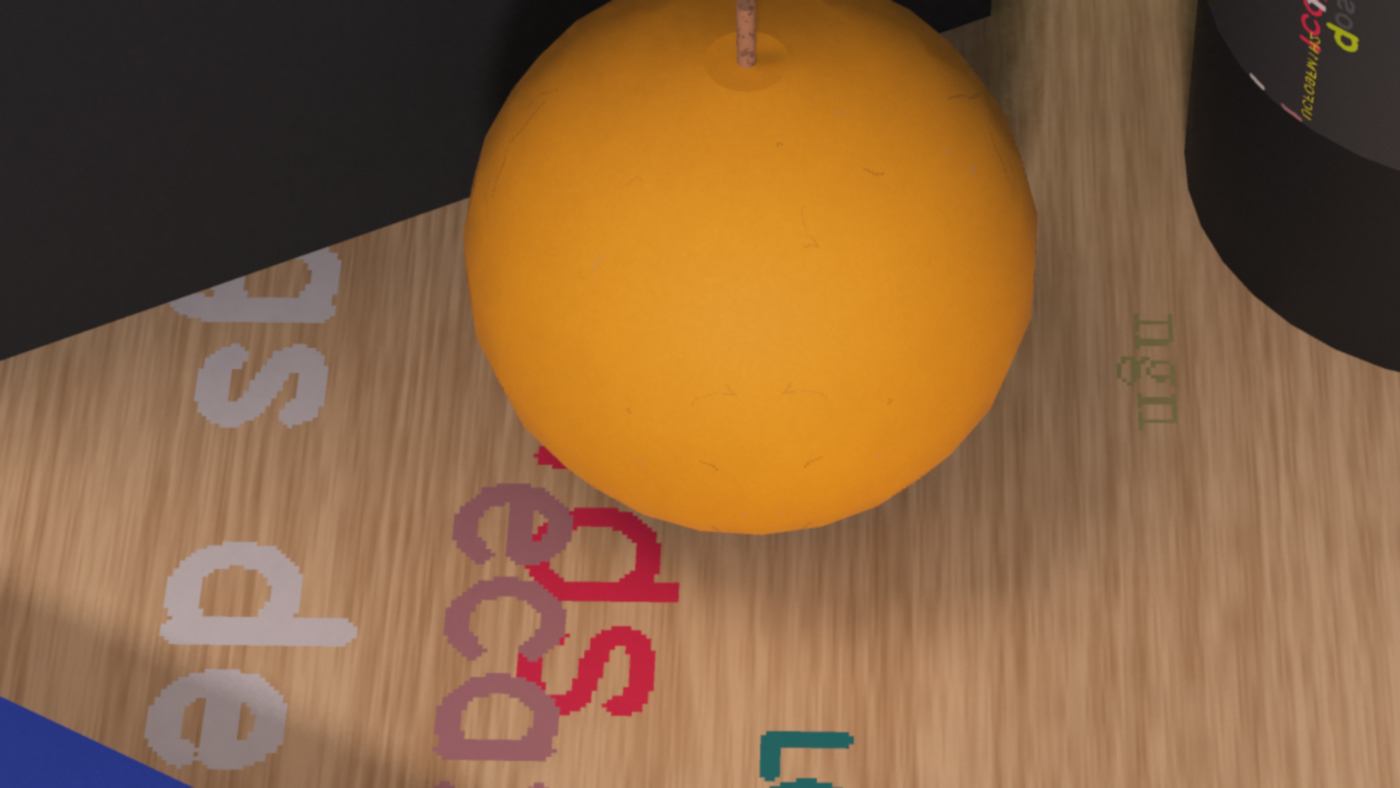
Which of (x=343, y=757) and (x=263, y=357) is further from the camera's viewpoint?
(x=263, y=357)

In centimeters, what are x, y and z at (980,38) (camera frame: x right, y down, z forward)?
(4.3, -5.5, 65.8)

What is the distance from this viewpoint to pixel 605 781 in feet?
1.864

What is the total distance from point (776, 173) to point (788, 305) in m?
0.017

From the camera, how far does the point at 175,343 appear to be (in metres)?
0.621

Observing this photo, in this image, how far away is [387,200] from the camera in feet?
2.072

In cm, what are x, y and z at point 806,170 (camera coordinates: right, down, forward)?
(1.4, -2.9, 54.6)

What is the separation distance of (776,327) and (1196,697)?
0.081 m

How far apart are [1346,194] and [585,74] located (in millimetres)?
110

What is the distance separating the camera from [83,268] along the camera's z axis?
0.614 meters

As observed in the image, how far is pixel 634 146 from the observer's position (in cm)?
55.0

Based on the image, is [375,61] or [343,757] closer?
[343,757]

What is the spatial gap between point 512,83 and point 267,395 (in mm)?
58

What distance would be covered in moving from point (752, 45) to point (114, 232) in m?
0.111

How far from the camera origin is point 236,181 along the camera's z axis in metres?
0.615

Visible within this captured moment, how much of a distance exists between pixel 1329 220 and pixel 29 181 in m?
0.182

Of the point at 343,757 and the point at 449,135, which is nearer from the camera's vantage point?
the point at 343,757

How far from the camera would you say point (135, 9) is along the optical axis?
0.583 m

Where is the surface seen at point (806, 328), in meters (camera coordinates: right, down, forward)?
(0.014, -0.008, 0.545)

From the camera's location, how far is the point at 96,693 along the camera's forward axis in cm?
58.0

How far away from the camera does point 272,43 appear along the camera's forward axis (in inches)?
23.57
